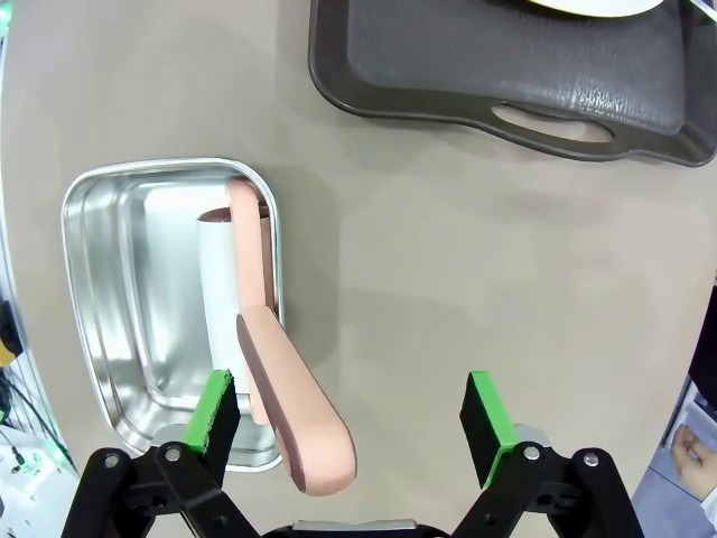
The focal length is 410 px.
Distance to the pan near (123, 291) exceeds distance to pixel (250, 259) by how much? 5.4 cm behind.
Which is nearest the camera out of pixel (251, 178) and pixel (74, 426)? Pixel (251, 178) is closer.
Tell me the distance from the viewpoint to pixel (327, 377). Pixel (327, 377) sits about 27.1 cm away.
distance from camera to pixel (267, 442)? Maybe 24.0 cm.
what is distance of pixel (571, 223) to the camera It's about 24.1 cm away.
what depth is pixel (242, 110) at It's roughly 21.9 cm from the lens.
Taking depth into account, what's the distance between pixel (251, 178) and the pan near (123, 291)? Roughly 13.8 cm in a straight line.
